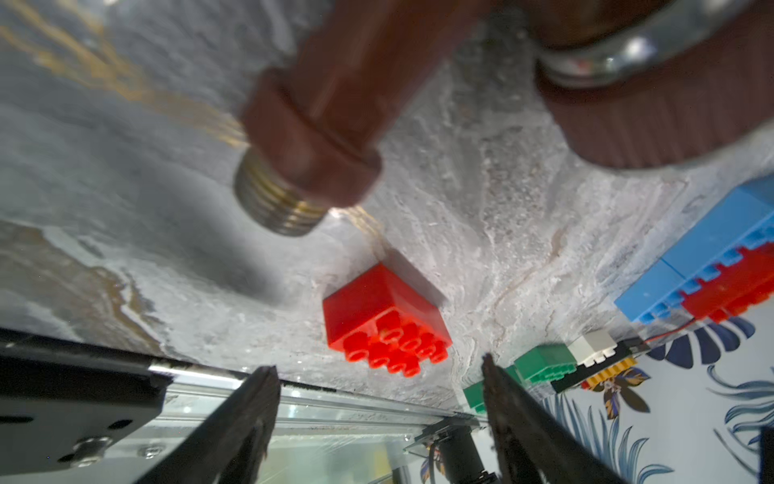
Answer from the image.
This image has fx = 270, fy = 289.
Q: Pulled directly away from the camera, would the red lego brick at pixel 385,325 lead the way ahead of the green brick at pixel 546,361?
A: no
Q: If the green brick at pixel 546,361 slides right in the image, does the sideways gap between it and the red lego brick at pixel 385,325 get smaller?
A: no
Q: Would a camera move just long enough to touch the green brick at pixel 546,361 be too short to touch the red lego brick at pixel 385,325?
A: no
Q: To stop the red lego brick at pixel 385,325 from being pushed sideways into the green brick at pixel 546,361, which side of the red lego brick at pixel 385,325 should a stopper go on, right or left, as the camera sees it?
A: right
